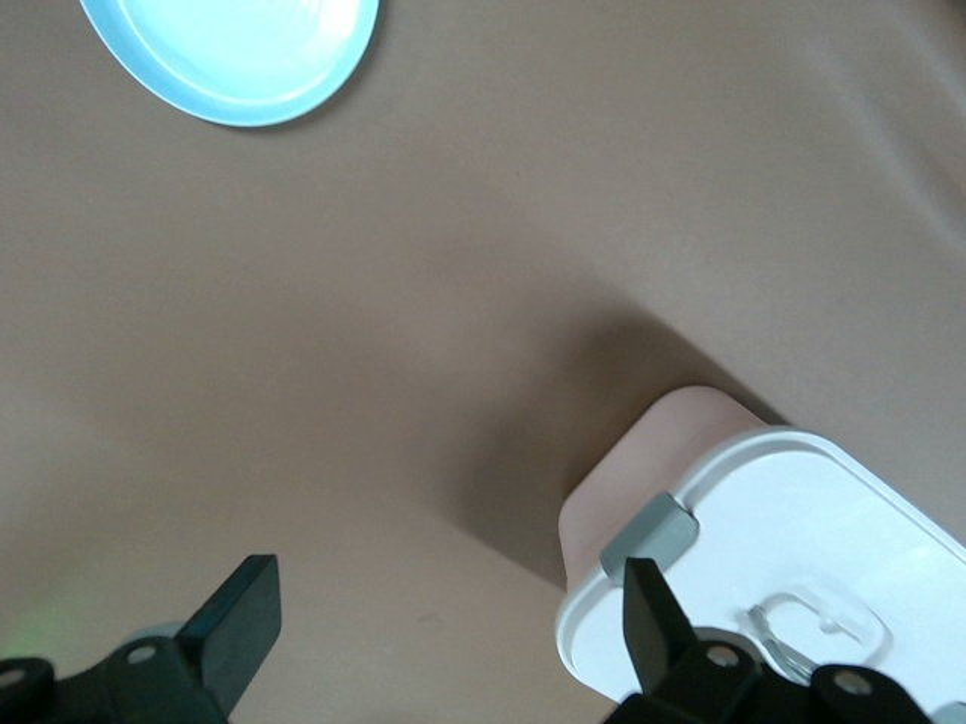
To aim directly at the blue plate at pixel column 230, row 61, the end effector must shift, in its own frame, up.
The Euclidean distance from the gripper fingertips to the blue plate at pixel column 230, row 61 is 37.7 centimeters.
